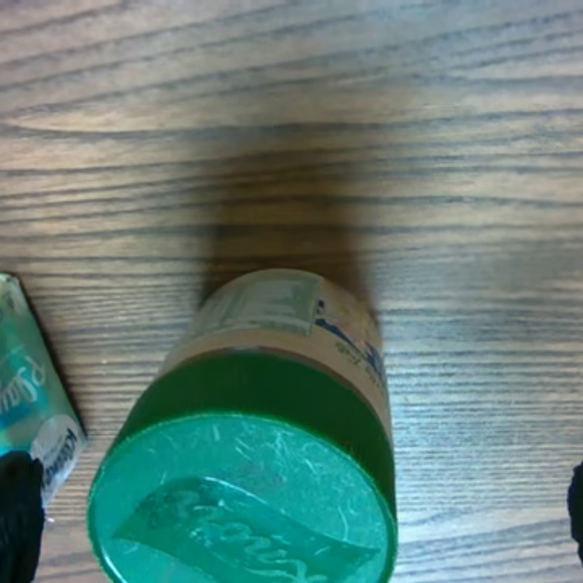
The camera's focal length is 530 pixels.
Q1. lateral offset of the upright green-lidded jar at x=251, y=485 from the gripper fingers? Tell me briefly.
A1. From here, 1.3 centimetres left.

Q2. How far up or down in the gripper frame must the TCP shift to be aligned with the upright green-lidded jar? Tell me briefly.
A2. Target offset 0.4 centimetres down.

